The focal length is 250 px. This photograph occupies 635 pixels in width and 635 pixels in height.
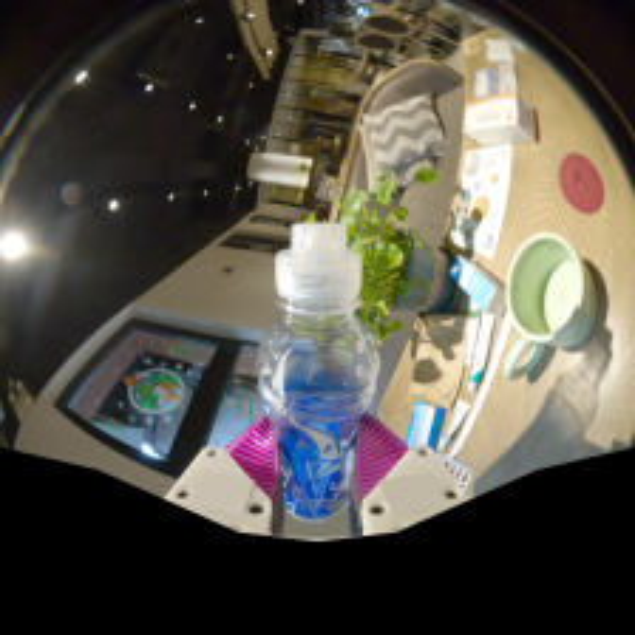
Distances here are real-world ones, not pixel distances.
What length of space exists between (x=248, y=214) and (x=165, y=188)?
3043 millimetres

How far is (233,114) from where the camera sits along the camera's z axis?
323.0cm

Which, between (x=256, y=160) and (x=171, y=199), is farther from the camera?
(x=256, y=160)

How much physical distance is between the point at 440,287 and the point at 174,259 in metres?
3.208

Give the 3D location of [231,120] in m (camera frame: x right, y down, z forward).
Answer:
(-1.625, -3.611, 3.233)

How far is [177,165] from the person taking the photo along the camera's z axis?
249.3 centimetres

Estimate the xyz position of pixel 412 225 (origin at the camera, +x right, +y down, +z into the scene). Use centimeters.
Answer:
(44.3, -43.1, 106.2)

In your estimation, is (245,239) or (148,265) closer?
(148,265)

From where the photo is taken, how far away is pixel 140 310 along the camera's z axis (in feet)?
5.591

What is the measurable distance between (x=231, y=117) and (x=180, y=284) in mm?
3502

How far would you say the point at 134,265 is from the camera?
7.354 ft

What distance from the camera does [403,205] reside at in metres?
1.158

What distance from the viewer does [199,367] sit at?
1.475 metres

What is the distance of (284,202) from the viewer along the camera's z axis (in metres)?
5.842

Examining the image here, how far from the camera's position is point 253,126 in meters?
4.201

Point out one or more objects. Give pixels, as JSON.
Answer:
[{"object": "clear plastic water bottle", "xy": [321, 384]}, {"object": "pale green cup", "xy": [545, 287]}, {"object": "small potted plant", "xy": [386, 233]}]

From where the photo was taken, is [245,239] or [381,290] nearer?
[381,290]

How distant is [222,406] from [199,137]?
3.731 metres
